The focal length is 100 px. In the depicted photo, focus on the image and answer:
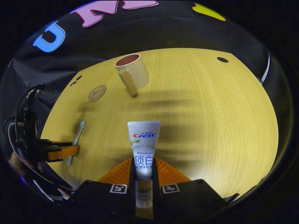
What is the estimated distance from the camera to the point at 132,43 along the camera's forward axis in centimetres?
40.8

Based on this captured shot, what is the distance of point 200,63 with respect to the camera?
0.309 metres

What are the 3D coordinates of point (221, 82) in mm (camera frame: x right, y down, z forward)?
(224, -104, 237)

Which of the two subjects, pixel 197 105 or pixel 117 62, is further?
pixel 117 62

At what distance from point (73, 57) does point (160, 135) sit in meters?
0.756

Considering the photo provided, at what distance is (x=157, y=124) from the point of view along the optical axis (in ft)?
0.395

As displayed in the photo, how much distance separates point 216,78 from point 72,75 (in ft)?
3.222

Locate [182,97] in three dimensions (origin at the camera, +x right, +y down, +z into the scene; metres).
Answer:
(0.085, -0.041, 0.242)

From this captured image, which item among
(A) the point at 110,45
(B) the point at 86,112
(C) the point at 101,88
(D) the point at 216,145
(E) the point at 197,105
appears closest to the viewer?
(D) the point at 216,145

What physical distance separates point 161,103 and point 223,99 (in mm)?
168

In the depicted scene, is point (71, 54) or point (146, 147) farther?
point (71, 54)

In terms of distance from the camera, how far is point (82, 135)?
10.03 inches

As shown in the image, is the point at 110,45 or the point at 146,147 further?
the point at 110,45

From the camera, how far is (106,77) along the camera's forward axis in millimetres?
402

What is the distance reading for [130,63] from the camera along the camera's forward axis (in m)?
0.220

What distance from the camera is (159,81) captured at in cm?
29.5

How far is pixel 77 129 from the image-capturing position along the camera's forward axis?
0.908 feet

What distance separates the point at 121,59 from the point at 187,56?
0.933 ft

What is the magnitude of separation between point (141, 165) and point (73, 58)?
787mm

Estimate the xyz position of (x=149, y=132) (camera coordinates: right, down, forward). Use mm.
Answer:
(0, 28, 120)

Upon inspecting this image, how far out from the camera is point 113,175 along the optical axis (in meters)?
0.083

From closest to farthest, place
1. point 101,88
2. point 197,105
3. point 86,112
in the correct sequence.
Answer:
point 197,105, point 86,112, point 101,88
